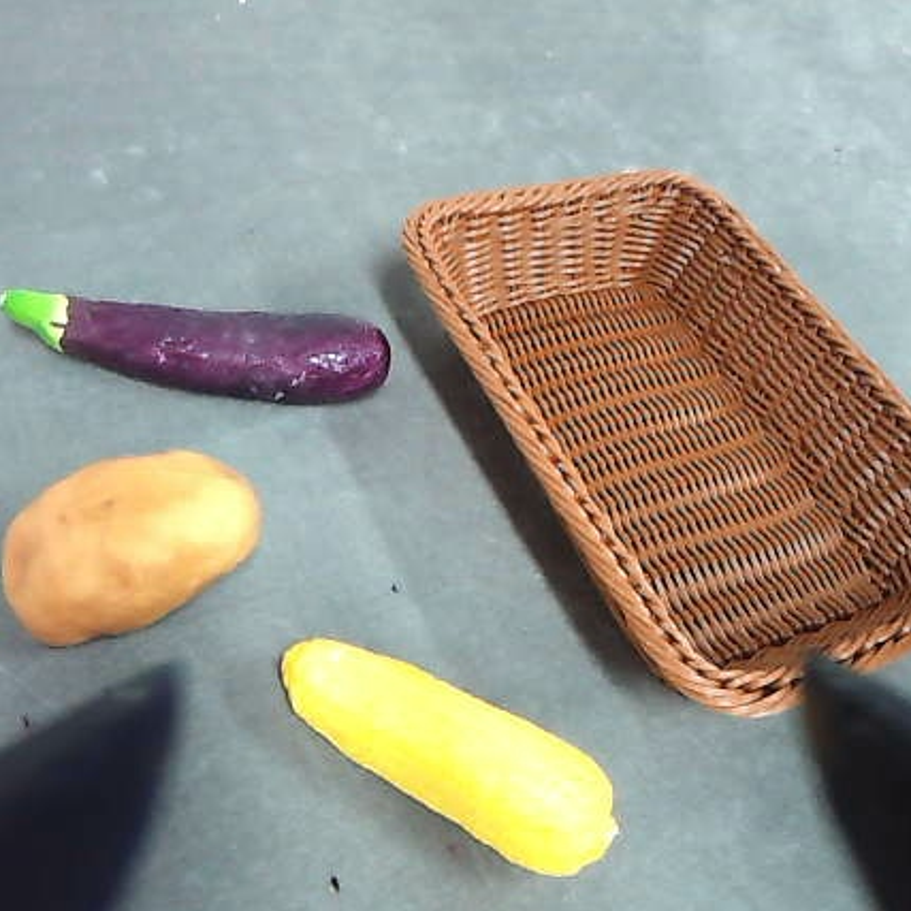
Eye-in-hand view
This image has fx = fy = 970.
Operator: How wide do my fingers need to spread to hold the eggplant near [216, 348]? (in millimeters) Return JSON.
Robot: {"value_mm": 38}
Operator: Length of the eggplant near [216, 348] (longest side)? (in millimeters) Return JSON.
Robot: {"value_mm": 156}
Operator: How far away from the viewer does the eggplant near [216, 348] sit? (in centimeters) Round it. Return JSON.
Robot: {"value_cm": 44}
